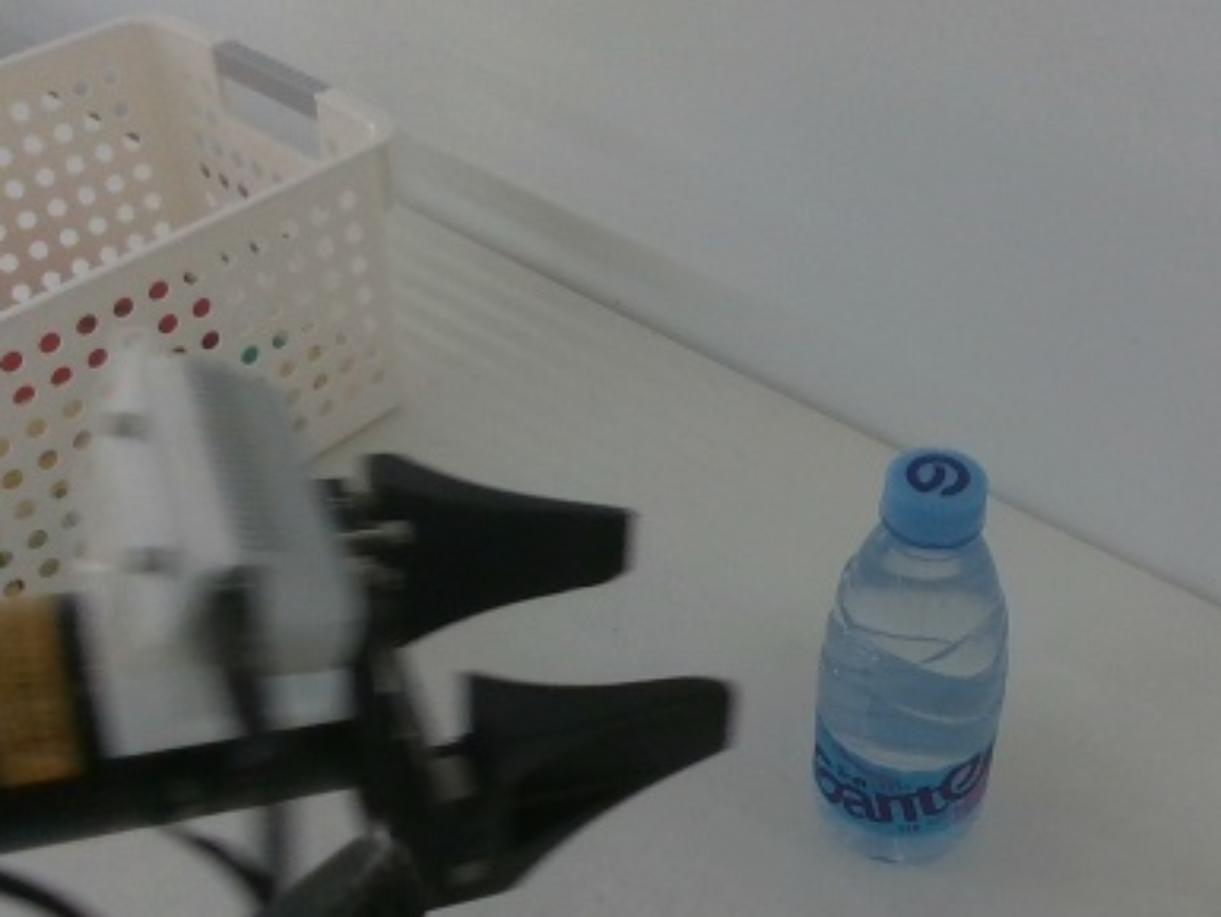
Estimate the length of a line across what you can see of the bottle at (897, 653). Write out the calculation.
Physical span ≈ 5.9 cm
Edges: (824, 644), (1006, 667)
Span in pixels = √((1006 − 824)² + (667 − 644)²) = 183 px
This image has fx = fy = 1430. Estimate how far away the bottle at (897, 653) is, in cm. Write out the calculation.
Depth = focal length × physical span ÷ span in pixels = 1430 × 5.9 ÷ 183 = 46.1 cm
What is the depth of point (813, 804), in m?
0.547
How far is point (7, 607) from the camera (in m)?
0.310
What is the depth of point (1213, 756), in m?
0.580
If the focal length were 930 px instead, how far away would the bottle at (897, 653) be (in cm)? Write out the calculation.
Depth = focal length × physical span ÷ span in pixels = 930 × 5.9 ÷ 183 = 30.0 cm
